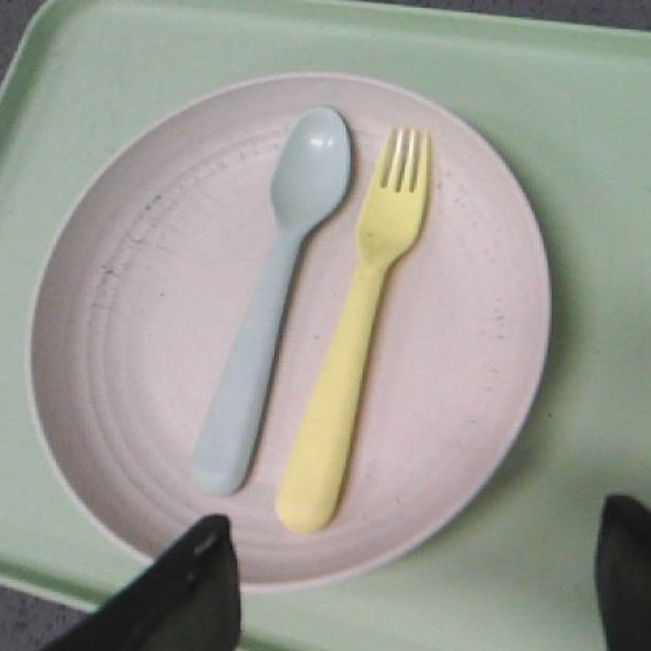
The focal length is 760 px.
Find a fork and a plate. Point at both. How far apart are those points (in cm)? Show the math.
Fork: pixel (391, 217), depth ~ 31.0 cm
Plate: pixel (154, 264), depth ~ 32.8 cm
Offset in the image plane ~ 10.3 cm
Depth offset = 32.8 - 31.0 = 1.8 cm
Total distance = sqrt(offset in the image plane**2 + depth offset**2) = sqrt(10.3**2 + 1.8**2) = 10.5 cm
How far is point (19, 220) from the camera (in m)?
0.347
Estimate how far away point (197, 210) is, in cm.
33.2
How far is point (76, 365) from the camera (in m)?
0.304
